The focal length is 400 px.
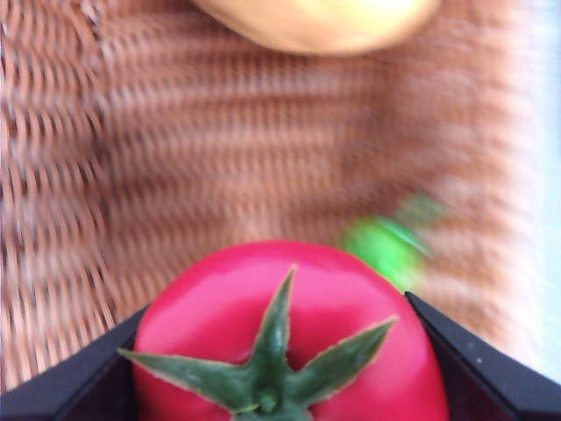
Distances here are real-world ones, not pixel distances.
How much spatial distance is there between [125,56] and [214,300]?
141 millimetres

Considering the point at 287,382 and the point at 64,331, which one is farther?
the point at 64,331

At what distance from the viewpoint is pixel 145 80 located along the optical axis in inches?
7.03

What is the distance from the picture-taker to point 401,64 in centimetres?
17.1

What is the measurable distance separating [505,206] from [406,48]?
2.99 inches

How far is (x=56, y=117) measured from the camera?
0.16 m

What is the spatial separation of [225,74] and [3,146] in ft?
0.30

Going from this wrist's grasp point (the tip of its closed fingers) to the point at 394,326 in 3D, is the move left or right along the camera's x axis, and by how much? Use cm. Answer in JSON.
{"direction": "right", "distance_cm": 2.1}

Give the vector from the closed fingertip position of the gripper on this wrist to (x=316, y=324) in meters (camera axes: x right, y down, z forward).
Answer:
(0.005, -0.007, -0.044)

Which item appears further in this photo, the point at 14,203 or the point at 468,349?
the point at 14,203

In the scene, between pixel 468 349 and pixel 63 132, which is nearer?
pixel 468 349

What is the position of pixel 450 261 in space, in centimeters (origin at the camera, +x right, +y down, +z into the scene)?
(6.4, 2.0, 15.7)

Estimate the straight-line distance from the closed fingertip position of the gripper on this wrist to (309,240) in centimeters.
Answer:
6.8

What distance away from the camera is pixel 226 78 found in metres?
0.18

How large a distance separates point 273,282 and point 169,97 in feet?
0.42

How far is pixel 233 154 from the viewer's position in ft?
0.60

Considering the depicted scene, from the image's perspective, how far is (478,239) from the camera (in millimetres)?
148

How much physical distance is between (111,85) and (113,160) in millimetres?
33

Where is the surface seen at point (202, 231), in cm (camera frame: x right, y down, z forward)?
(-3.9, 1.0, 18.4)

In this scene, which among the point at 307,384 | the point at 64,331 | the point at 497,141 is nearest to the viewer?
the point at 307,384

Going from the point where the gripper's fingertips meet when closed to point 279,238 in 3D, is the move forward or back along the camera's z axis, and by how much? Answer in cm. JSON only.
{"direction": "forward", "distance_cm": 6.5}

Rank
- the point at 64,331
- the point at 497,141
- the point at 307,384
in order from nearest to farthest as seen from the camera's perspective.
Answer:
the point at 307,384 < the point at 497,141 < the point at 64,331

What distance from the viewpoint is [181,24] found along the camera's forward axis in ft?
0.59

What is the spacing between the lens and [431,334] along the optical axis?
0.317 ft

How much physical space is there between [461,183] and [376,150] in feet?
0.15

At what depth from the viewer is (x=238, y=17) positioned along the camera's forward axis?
5.57 inches

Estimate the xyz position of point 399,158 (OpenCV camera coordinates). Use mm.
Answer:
(49, -23, 175)
